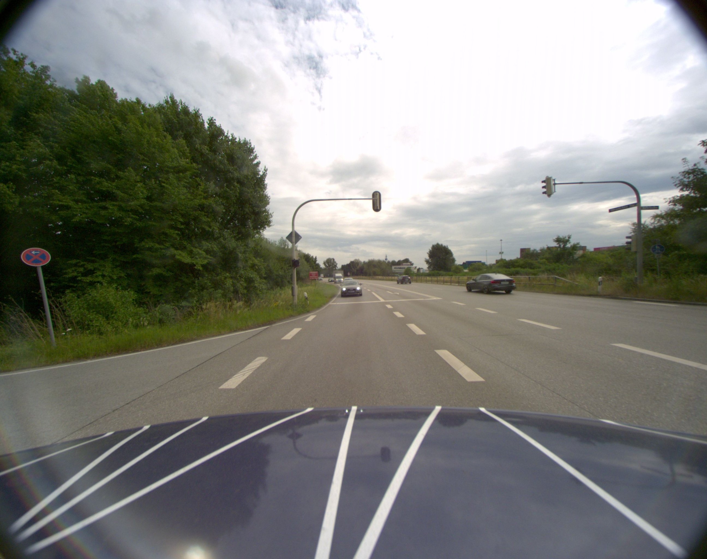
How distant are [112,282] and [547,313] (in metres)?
16.1

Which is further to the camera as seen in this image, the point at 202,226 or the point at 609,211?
the point at 609,211

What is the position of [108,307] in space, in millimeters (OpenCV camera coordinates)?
(-7040, 720, 7098)

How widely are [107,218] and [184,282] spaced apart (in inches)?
149

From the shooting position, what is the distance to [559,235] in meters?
45.3

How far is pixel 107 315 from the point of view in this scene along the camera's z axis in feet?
23.9

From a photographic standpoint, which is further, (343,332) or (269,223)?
(269,223)

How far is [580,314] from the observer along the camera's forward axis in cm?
911

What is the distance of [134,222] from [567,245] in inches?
2331

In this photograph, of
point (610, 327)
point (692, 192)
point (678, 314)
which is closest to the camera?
point (610, 327)

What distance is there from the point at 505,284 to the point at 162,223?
62.3 feet

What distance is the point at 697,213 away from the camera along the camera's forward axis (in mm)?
12970

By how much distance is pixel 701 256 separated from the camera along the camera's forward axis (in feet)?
45.6

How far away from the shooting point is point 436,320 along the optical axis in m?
8.98

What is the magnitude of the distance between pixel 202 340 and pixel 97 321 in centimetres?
289

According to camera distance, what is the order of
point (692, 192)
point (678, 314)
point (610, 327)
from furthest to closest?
point (692, 192) > point (678, 314) > point (610, 327)

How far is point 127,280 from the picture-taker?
34.1 feet

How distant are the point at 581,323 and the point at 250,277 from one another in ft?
48.0

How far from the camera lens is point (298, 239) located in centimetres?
1238

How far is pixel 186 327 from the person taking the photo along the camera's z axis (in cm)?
774

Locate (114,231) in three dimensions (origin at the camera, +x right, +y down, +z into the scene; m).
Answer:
(-8.20, -1.72, 8.48)

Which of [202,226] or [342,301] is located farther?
[342,301]

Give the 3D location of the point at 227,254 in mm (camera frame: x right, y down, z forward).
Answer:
(-6065, -1304, 11783)
